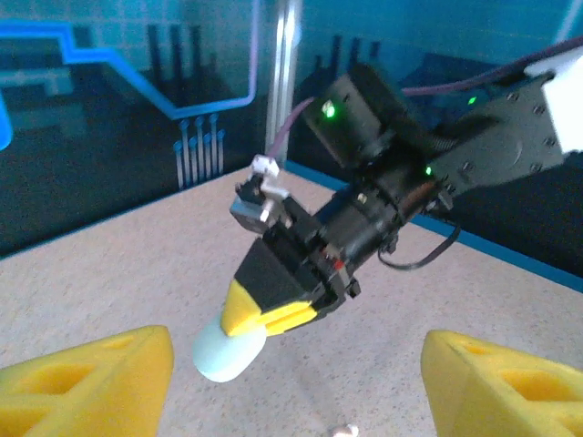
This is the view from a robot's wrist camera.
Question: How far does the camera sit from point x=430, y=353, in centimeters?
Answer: 8.5 cm

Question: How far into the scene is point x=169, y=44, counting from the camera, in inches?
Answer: 23.5 in

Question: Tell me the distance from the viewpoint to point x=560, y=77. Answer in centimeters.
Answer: 20.6 cm

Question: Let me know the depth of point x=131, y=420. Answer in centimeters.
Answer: 7.1 cm

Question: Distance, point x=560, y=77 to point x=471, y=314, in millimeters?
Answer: 367 mm

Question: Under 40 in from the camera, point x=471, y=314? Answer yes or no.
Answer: yes

